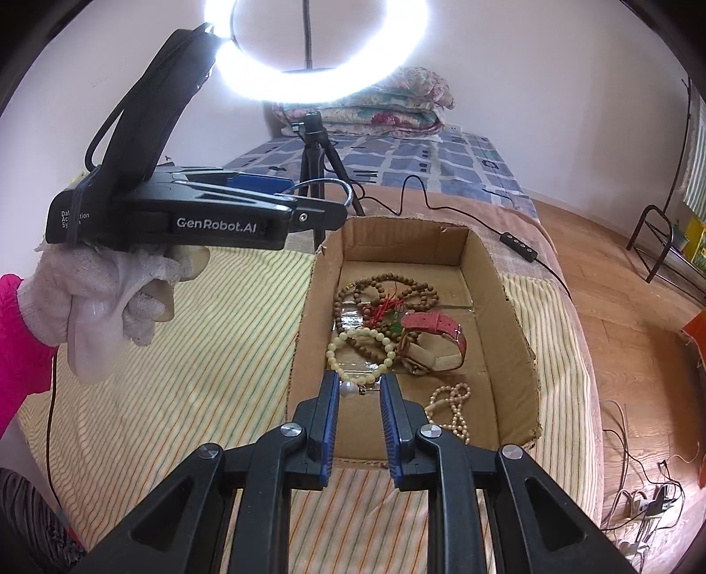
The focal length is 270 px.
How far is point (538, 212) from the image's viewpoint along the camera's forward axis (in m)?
1.198

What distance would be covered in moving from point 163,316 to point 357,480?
18.0cm

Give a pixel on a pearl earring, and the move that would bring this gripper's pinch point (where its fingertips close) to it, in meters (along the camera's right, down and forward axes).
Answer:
[349,389], offset (-0.006, 0.034, 0.099)

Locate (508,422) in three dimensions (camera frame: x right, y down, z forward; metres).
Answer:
(0.124, 0.094, 0.181)

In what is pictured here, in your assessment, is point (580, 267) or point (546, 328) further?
point (580, 267)

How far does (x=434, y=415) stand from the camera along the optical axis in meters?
0.206

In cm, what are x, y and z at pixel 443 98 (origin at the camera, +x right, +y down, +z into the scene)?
(33.5, -79.2, 76.6)

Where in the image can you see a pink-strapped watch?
[435, 340]

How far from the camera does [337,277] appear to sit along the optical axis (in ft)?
1.039

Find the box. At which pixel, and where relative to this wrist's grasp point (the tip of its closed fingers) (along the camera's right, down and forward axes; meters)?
(512, 318), offset (0.134, -0.027, 0.077)

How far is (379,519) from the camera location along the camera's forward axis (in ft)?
0.512

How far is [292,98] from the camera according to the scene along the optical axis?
254mm

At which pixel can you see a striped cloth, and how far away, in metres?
(212, 353), 0.260 metres

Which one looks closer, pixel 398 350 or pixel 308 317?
pixel 308 317

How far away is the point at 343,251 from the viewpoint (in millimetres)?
338

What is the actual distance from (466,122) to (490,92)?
251 millimetres

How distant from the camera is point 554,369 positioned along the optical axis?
0.745ft

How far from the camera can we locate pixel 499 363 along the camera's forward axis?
0.215 m

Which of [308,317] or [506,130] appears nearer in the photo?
[308,317]

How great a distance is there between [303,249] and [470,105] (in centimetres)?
142.0

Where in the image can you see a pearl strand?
(452, 409)

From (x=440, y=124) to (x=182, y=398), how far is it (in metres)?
1.152

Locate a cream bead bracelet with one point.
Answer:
(360, 353)
